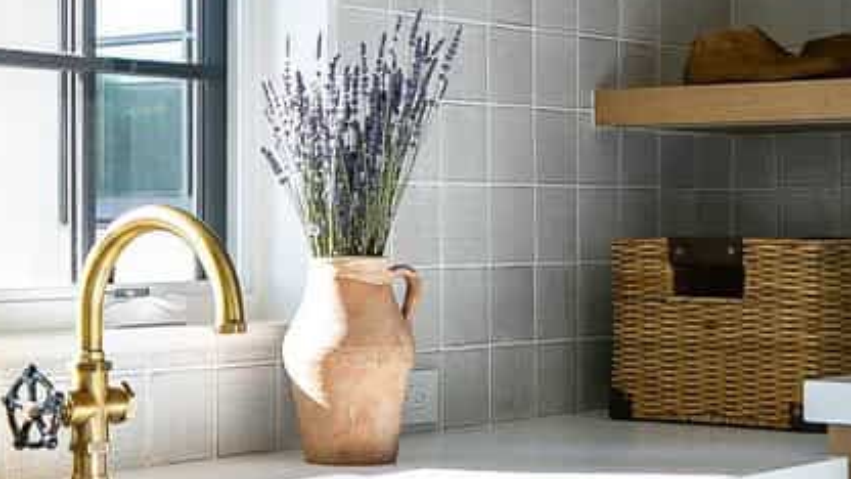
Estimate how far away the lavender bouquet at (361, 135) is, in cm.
259.2
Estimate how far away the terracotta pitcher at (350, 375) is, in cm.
254.7
